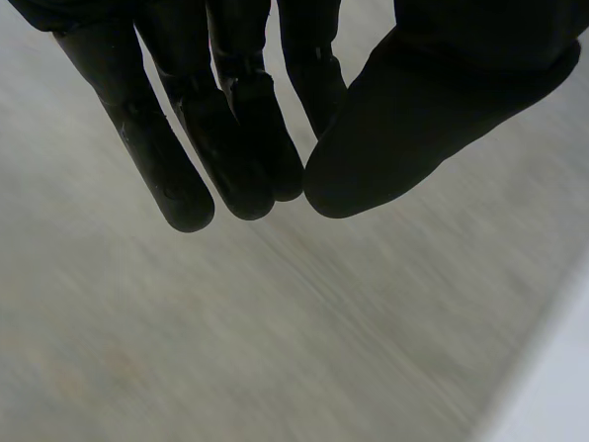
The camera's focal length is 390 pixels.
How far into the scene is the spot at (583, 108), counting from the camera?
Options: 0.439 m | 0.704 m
0.704 m
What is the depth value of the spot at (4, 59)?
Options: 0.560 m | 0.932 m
0.560 m
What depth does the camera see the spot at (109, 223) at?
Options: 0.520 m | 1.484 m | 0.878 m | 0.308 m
0.520 m
